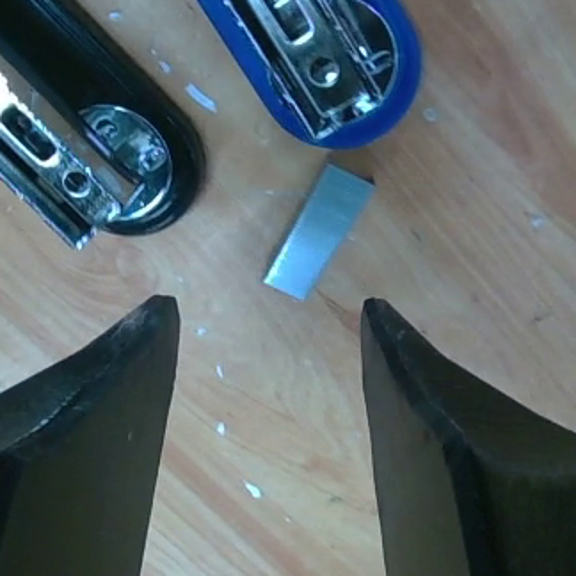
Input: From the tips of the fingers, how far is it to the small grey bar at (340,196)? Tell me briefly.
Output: The fingertips are 3.6 centimeters from the small grey bar at (340,196).
